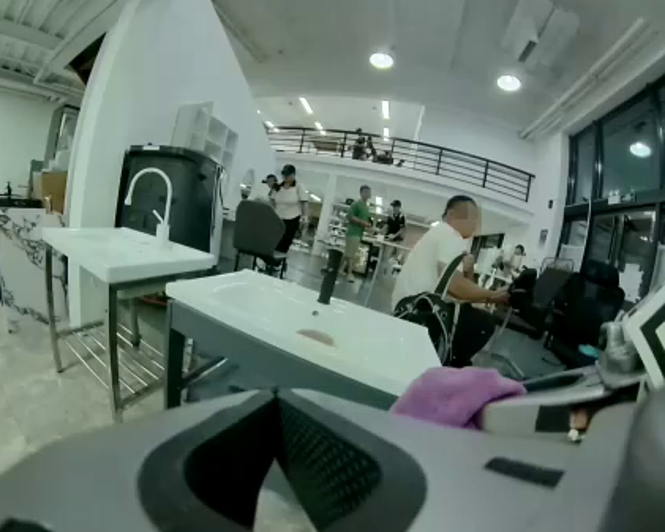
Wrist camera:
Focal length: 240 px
**Find the distance between the point at (x=217, y=179) and the camera. Roughly is fine.**
Roughly 1.46 metres.

**How far is the point at (x=62, y=220) beyond the point at (x=427, y=392) as seen from the camera? Roughly is fine.**
0.72 metres.

**Verify: the point at (x=188, y=288) has smaller depth from the camera than the point at (x=146, y=251).**
Yes.

**Pick the nearer of the point at (x=471, y=174) and the point at (x=78, y=207).**
The point at (x=78, y=207).

**Tell me the distance between the point at (x=188, y=288) and the point at (x=471, y=174). Roughly is fine.**
They're about 6.24 metres apart.

